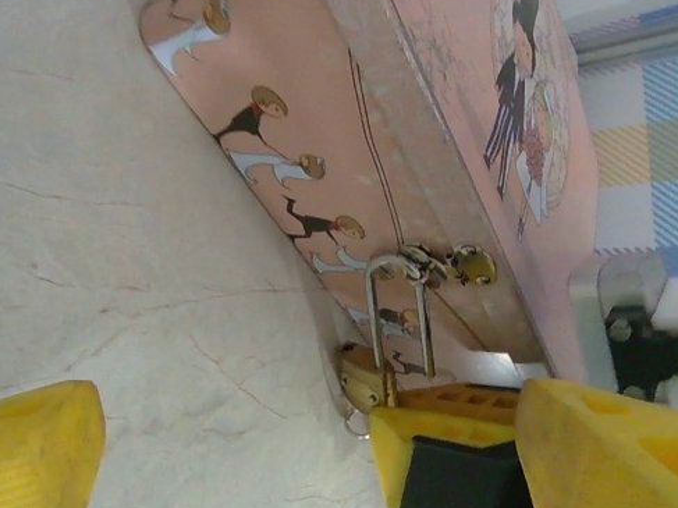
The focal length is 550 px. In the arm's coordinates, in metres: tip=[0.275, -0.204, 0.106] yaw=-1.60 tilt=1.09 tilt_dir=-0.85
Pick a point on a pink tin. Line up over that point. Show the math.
Pink tin: pixel (369, 49)
Going straight down, the gripper lands at: (36, 377)
Error right in the image ≈ 0.042 m
Error up in the image ≈ 0.086 m
Image right, in the arm's axes = (cos(yaw), sin(yaw)) = (cos(-1.60), sin(-1.60)) = (-0.029, -1.000)
Image up, in the arm's axes = (-sin(yaw), cos(yaw)) = (1.000, -0.029)
Move = error right × image right + error up × image up = 0.042 × (-0.029, -1.000) + 0.086 × (1.000, -0.029) = (0.085, -0.044) m
Goal = tip + move = (0.275, -0.204) + (0.085, -0.044) = (0.360, -0.248) m
Length of the move = √(0.085² + (-0.044)²) = 0.096 m
Lined up before moving (within 0.02 m)? 0.096 ≥ 0.02, so no
